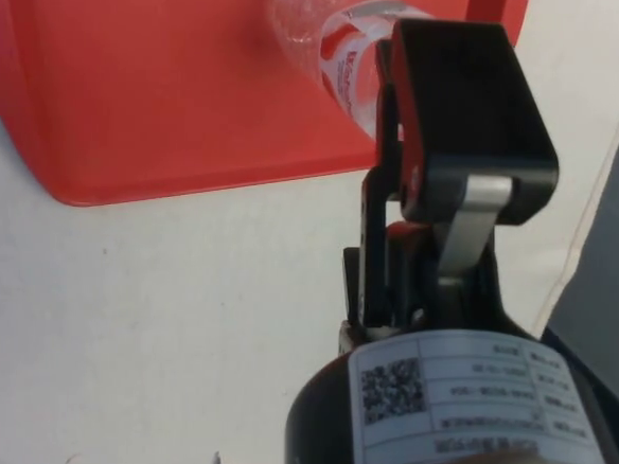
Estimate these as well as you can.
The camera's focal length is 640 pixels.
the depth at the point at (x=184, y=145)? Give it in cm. Depth: 49.2 cm.
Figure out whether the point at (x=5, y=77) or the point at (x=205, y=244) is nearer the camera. That's the point at (x=5, y=77).
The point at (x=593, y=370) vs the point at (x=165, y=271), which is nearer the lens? the point at (x=165, y=271)
